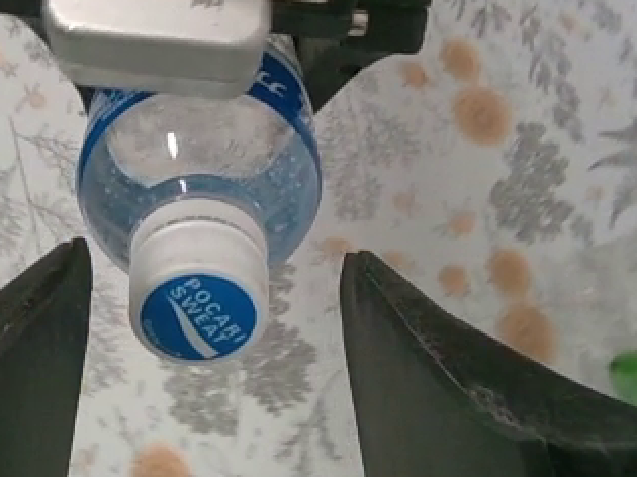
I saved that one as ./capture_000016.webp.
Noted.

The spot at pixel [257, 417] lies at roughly 45.4cm from the camera.
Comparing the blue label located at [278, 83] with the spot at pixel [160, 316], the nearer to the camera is the spot at pixel [160, 316].
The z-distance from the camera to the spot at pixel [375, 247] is 50.0cm.
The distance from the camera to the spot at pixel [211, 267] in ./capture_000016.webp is 16.2cm.
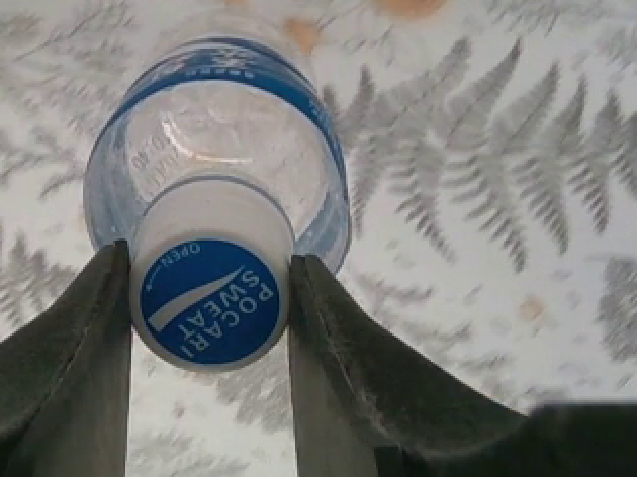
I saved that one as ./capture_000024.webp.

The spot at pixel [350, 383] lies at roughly 8.5cm from the camera.
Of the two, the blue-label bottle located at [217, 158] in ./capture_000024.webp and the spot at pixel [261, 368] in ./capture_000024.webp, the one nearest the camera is the spot at pixel [261, 368] in ./capture_000024.webp.
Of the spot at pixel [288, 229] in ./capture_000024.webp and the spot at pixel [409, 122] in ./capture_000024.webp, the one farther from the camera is the spot at pixel [409, 122] in ./capture_000024.webp.
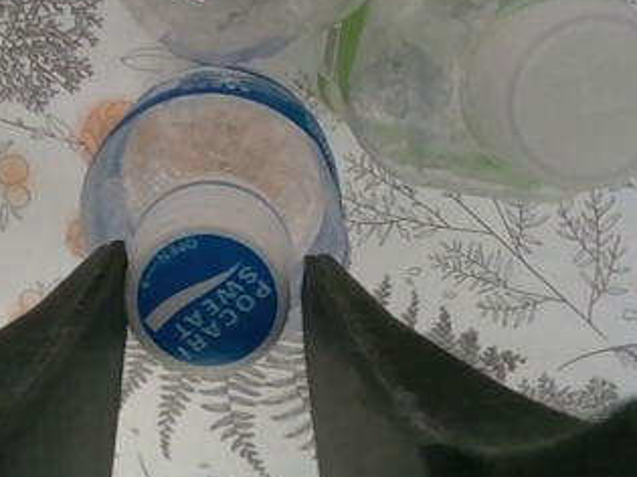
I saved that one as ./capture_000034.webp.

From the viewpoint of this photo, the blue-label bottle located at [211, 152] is 16.3cm away.
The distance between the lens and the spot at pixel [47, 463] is 7.9cm.
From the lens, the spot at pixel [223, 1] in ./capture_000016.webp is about 14.2cm away.
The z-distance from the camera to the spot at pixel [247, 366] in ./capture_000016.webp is 45.8cm.
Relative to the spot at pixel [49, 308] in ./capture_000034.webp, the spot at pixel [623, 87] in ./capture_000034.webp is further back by 2.6cm.
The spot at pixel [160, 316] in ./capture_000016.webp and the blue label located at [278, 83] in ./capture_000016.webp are 7.0cm apart.
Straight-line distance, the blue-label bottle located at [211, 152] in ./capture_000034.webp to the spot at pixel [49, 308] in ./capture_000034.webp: 6.3cm.
